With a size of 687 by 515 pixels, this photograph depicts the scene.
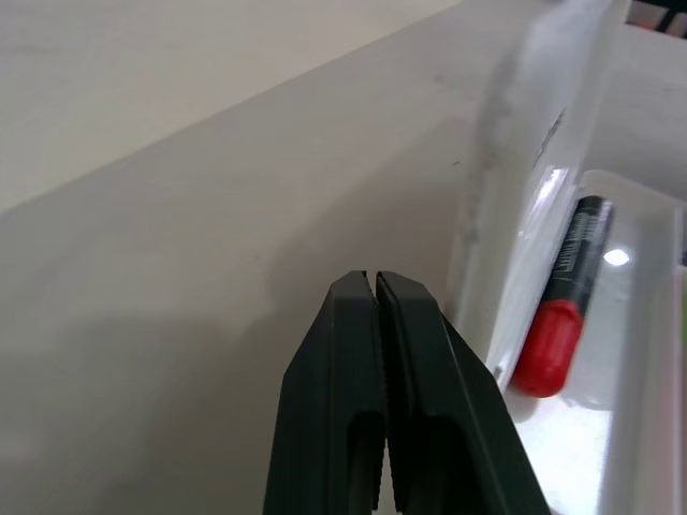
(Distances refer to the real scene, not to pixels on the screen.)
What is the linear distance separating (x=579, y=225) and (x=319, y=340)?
0.496 feet

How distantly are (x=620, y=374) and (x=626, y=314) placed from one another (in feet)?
0.11

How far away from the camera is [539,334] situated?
13.7 centimetres

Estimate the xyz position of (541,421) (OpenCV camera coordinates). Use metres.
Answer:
(0.064, 0.053, 0.136)

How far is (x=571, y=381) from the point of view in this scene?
149mm

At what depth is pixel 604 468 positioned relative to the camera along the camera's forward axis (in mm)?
129

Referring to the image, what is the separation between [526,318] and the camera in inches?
5.30

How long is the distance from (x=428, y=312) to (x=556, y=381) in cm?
8.0

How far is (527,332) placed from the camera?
0.14 meters

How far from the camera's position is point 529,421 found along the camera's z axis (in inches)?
5.32

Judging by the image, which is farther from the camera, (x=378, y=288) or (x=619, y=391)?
(x=619, y=391)

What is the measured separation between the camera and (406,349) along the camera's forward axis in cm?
6.7

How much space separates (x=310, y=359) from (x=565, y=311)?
0.358ft

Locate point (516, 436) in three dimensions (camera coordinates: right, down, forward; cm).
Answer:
(2.5, 2.6, 6.1)

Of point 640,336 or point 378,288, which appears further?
point 640,336

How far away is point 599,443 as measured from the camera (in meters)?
0.13

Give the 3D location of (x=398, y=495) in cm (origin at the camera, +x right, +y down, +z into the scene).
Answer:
(0.9, 3.8, 6.7)

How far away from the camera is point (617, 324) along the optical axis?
0.563 ft
